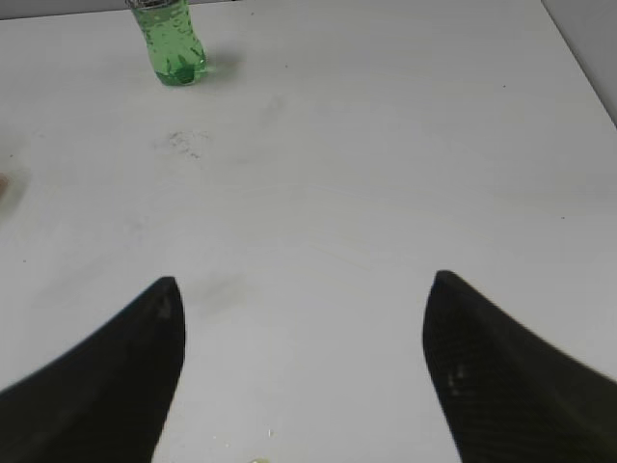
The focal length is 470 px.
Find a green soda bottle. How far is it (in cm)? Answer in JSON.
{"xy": [171, 43], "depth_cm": 50.0}
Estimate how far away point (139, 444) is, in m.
0.09
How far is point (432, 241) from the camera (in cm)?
39.7
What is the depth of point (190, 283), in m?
0.39
